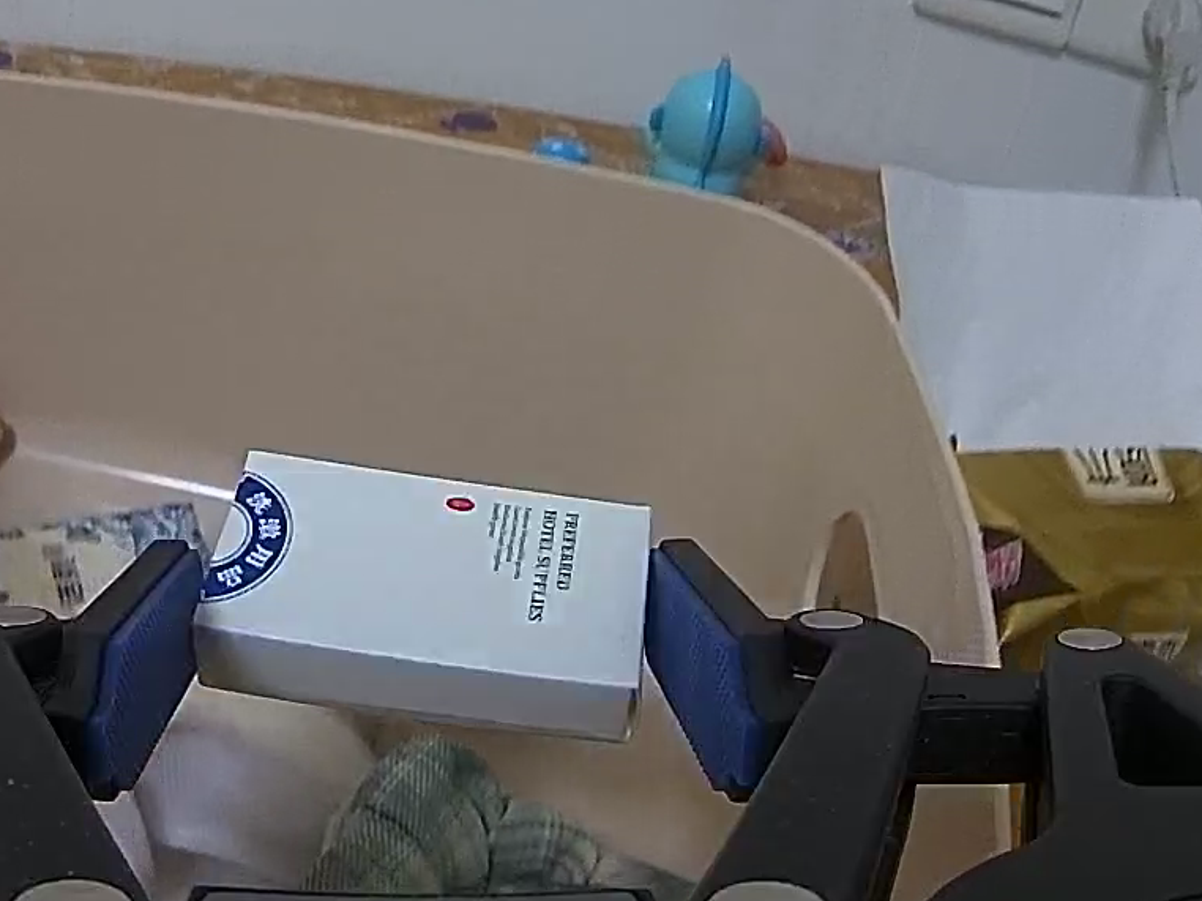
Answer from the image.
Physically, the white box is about 4.9 centimeters in length.
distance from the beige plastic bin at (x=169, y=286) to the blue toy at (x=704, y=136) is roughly 25.3 centimeters
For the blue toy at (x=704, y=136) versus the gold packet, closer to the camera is the gold packet.
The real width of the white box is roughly 2.7 centimeters.
